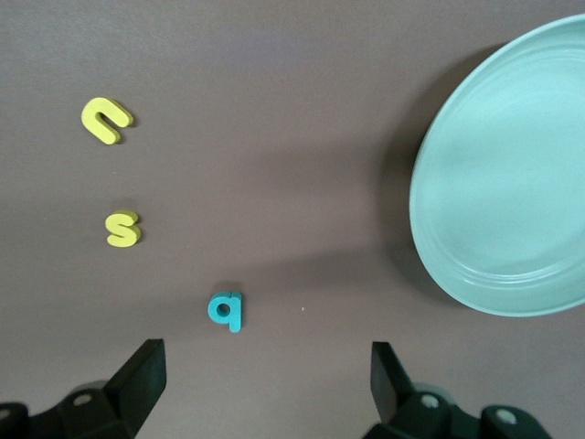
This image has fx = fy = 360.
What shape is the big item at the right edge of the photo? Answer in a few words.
Round, partly out of view

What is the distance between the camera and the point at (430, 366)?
approx. 12.1 inches

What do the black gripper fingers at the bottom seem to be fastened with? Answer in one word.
Screws

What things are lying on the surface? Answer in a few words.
A plate and three small letter-shaped pieces

